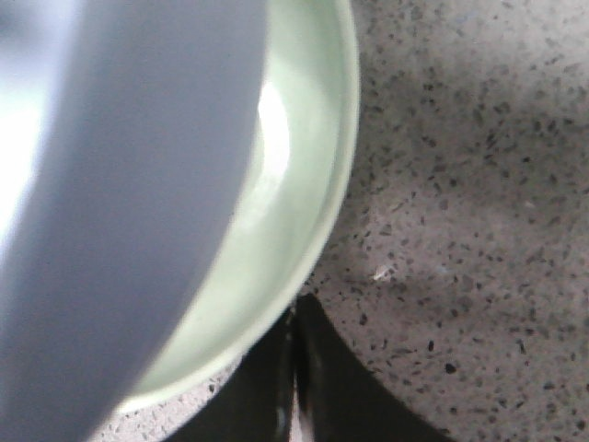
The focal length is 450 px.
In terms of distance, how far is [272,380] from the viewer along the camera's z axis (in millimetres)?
77

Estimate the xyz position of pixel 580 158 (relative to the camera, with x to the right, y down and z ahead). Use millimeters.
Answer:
(76, -14, 121)

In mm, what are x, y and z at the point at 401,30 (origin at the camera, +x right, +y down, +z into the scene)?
(33, -54, 137)

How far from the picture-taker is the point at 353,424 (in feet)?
0.21

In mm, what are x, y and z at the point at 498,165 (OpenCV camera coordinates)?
(57, -13, 127)

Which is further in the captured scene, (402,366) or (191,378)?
(402,366)

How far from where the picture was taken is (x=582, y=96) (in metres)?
0.12

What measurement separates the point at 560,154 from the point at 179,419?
0.465ft

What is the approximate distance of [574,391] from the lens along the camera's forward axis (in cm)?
11.8

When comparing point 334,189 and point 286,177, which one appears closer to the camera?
point 334,189

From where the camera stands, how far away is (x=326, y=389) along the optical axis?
0.07 metres

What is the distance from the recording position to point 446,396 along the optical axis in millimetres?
128

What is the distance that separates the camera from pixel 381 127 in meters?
0.14

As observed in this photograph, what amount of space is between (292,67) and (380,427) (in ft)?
0.34

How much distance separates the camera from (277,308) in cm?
8.6

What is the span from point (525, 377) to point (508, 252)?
0.03 metres

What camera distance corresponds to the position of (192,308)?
0.466ft

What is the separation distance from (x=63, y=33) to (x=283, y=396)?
13.7 centimetres

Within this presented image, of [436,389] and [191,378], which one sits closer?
[191,378]

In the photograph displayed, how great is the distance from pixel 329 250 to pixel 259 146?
0.04 m

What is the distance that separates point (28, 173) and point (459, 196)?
0.13m
